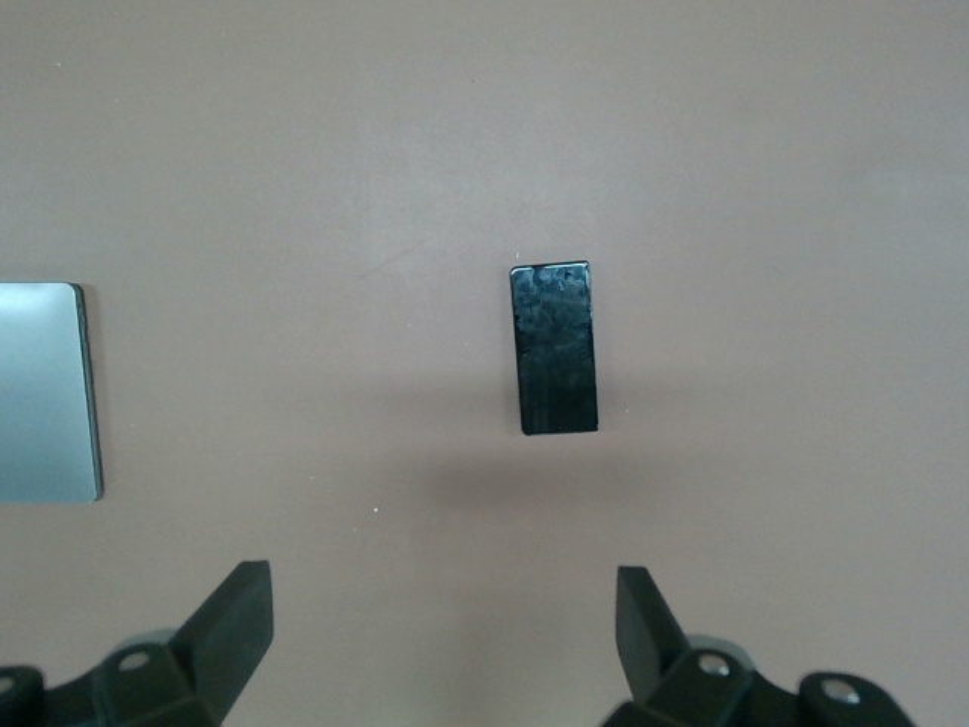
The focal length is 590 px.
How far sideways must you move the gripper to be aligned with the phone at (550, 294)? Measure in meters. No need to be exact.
right 0.07 meters
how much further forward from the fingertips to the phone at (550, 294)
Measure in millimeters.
roughly 378 millimeters
